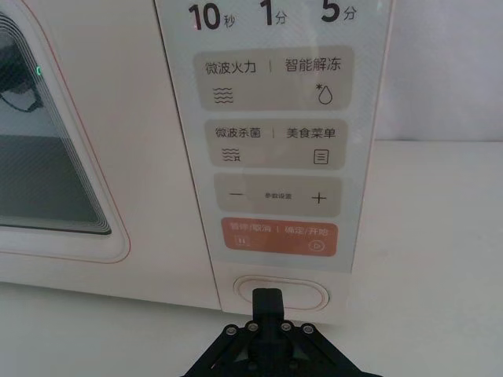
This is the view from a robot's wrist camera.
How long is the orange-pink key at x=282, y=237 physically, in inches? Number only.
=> 2.3
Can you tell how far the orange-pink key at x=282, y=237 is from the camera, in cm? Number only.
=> 16.1
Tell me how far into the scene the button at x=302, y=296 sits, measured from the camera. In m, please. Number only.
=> 0.186
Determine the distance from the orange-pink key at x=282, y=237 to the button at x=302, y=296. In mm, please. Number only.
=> 49
